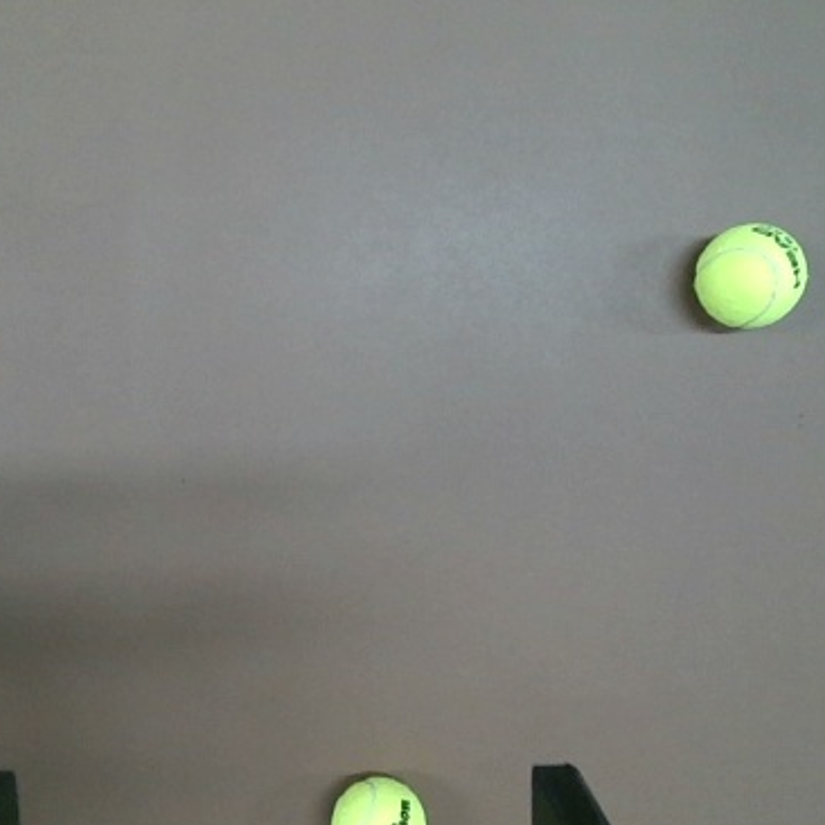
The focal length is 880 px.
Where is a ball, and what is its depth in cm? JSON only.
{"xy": [751, 269], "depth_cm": 54.7}
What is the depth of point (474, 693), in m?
0.643
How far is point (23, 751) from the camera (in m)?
0.644
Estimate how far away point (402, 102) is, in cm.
58.3
